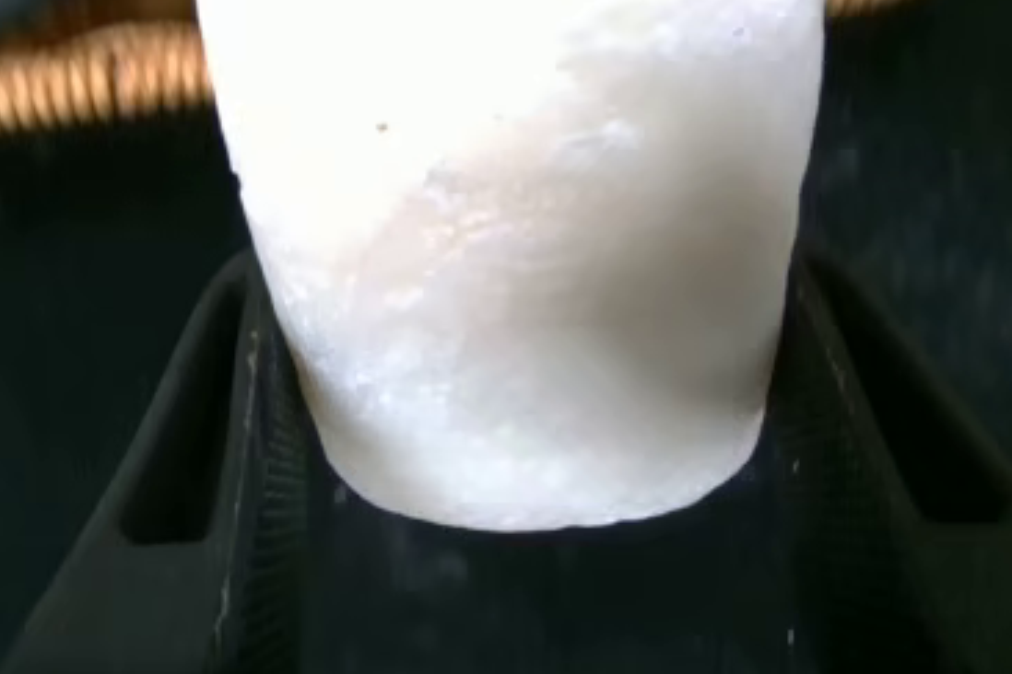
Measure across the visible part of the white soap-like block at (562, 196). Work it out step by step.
True size ≈ 6.1 cm
Endpoints: (251, 221), (800, 178)
Size in the image = √((800 - 251)² + (221 - 178)²) = 551 px
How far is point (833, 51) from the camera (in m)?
0.202
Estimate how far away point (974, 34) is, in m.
0.202
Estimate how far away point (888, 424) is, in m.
0.098
